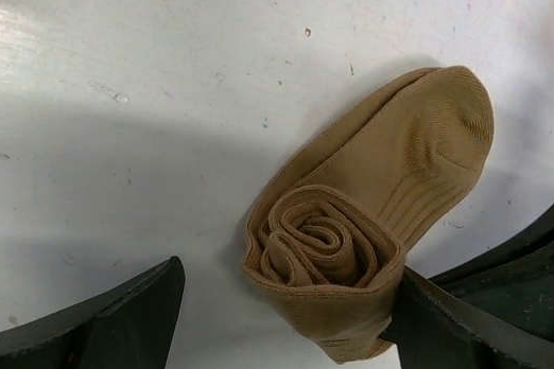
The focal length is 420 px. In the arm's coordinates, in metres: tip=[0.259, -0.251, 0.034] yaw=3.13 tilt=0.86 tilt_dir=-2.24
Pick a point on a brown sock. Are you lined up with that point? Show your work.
Brown sock: pixel (334, 225)
Where the gripper would land, going straight down: (284, 271)
Gap right in the image ~ 0.017 m
Gap up in the image ~ 0.016 m
Image right, in the arm's axes = (cos(yaw), sin(yaw)) = (cos(3.13), sin(3.13)) = (-1.000, 0.012)
Image up, in the arm's axes = (-sin(yaw), cos(yaw)) = (-0.012, -1.000)
Move = gap right * image right + gap up * image up = 0.017 * (-1.000, 0.012) + 0.016 * (-0.012, -1.000) = (-0.017, -0.016) m
Target = tip + move = (0.259, -0.251) + (-0.017, -0.016) = (0.242, -0.267) m
Distance to move = sqrt((-0.017)**2 + (-0.016)**2) = 0.023 m
Lined up (within 0.02 m)? 0.023 >= 0.02, so no
